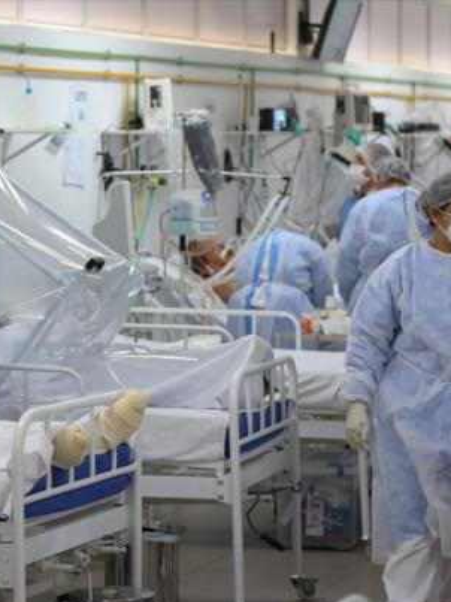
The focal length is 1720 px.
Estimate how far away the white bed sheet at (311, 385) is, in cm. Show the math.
Opposite edges: (275, 353), (344, 353)
Actual size: about 29.1 cm
Size in the image = 344 - 275 = 69 px
Depth = focal length * actual size / size in the image = 1720 * 29.1 / 69 = 725.4 cm
